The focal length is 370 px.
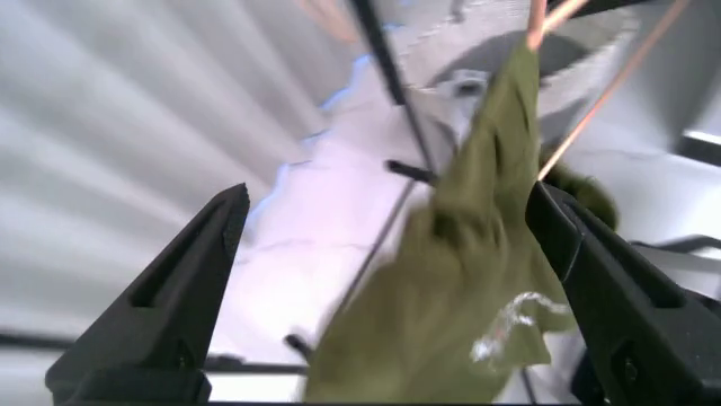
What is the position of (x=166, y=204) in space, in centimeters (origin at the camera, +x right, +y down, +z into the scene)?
(-63.4, -0.1, 119.1)

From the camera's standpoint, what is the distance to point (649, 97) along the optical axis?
1.15m

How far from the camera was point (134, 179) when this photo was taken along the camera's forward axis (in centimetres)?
107.3

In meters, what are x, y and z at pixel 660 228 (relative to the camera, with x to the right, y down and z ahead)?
(0.832, 0.064, 0.988)

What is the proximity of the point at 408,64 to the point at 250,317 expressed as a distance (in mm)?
1023

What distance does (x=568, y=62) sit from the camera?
3.322ft

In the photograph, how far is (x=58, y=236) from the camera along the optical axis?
98.1 centimetres

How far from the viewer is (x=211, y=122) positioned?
1.21m

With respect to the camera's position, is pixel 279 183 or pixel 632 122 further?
pixel 279 183

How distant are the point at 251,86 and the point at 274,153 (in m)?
0.32

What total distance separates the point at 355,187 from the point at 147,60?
785 mm

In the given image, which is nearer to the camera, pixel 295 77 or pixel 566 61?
pixel 566 61

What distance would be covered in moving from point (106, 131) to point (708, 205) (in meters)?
1.65

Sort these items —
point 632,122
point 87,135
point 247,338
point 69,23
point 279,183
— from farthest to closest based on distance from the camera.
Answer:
1. point 279,183
2. point 247,338
3. point 632,122
4. point 87,135
5. point 69,23

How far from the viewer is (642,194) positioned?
40.95 inches

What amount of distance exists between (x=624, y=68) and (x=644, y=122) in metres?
0.22

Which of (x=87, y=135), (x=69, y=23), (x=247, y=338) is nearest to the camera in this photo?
(x=69, y=23)

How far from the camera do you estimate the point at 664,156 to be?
106.1 cm

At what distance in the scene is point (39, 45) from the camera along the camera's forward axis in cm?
80.7

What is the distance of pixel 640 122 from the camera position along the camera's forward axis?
112.4cm

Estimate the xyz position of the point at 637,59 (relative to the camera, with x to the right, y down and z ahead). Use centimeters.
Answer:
(94.1, -49.2, 121.2)

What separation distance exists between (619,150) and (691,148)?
0.17 m

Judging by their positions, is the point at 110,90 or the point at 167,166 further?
the point at 167,166
